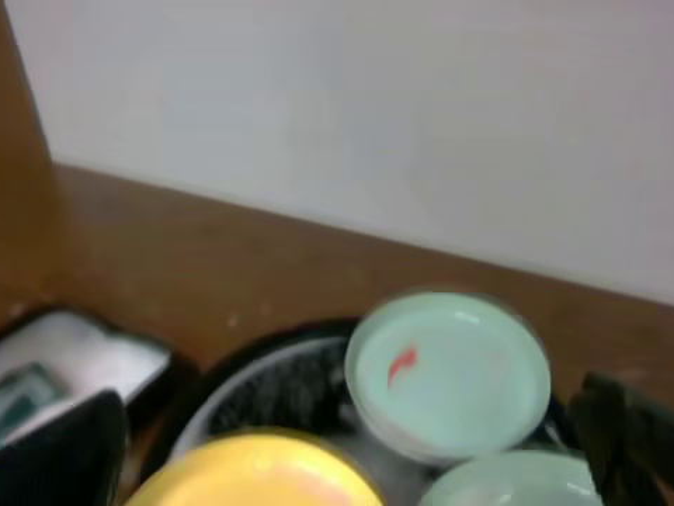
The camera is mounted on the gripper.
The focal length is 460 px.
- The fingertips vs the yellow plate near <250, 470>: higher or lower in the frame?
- Higher
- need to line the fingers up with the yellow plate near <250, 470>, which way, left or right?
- Left
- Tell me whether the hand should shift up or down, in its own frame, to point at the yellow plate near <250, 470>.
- Down
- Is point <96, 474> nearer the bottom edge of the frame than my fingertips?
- Yes
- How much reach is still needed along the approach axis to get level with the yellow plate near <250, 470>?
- About 181 mm
